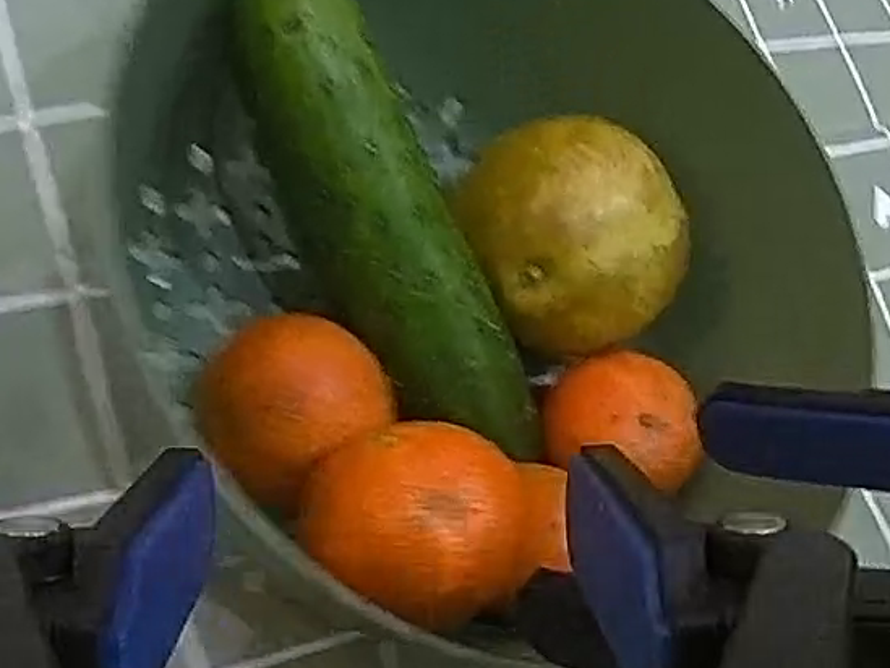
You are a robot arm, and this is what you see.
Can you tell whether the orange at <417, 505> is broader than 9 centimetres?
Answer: no
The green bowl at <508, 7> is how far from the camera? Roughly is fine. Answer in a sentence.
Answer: The estimated depth of the green bowl at <508, 7> from the camera is 32 centimetres.
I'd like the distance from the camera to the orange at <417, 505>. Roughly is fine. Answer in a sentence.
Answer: From the lens, the orange at <417, 505> is about 23 centimetres away.
